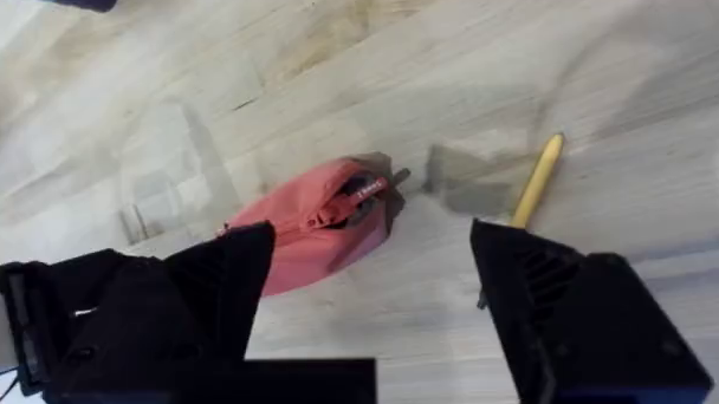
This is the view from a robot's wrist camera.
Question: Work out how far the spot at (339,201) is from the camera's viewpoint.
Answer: About 315 mm.

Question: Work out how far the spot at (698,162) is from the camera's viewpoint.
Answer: About 266 mm.

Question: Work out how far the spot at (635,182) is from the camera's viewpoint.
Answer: About 284 mm.

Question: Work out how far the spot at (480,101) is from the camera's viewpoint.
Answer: About 322 mm.

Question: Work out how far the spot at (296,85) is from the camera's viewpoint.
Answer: About 396 mm.

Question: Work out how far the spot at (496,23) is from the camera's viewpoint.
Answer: About 307 mm.

